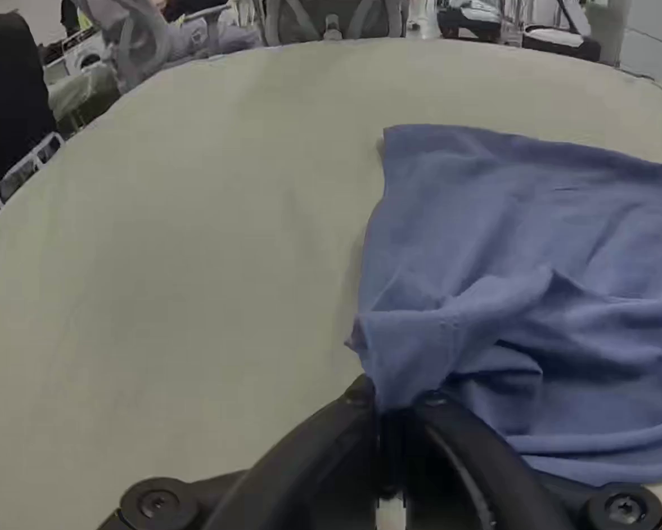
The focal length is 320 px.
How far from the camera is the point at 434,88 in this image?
0.421 m

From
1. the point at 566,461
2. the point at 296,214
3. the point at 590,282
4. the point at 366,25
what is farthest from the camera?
the point at 366,25

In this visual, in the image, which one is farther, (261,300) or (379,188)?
(379,188)

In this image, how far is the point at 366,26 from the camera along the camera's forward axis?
81.1 cm

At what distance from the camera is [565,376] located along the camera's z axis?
0.427ft

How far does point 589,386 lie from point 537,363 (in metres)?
0.036

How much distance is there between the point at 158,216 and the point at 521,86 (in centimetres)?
55.8

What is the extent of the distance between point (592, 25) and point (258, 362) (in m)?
4.019

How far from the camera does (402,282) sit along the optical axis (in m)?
0.178

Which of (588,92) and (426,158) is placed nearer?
(426,158)

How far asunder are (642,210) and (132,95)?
43.14 inches

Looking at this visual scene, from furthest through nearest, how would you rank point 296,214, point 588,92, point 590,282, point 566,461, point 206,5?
point 206,5 > point 588,92 > point 296,214 > point 590,282 > point 566,461

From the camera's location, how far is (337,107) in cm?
39.8

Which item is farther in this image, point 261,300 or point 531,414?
point 261,300

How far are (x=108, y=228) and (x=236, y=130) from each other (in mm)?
204

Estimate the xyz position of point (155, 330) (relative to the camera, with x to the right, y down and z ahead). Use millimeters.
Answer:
(-123, 46, 201)

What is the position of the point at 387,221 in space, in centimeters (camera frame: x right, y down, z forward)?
(4.0, -3.1, 22.3)

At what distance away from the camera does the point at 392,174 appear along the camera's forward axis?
26.3 centimetres

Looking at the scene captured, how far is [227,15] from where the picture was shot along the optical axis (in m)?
1.071

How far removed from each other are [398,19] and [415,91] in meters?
0.697

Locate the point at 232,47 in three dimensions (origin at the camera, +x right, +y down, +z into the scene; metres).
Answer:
(-0.494, -0.967, 1.210)

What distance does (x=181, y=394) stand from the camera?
6.65 inches

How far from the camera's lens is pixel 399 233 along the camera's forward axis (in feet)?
0.699
